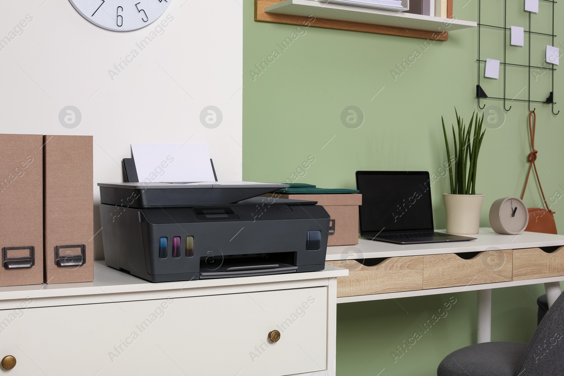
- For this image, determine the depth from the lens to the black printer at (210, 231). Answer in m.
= 1.49
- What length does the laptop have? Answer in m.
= 0.36
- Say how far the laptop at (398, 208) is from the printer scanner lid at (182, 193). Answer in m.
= 0.86
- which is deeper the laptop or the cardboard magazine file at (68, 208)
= laptop
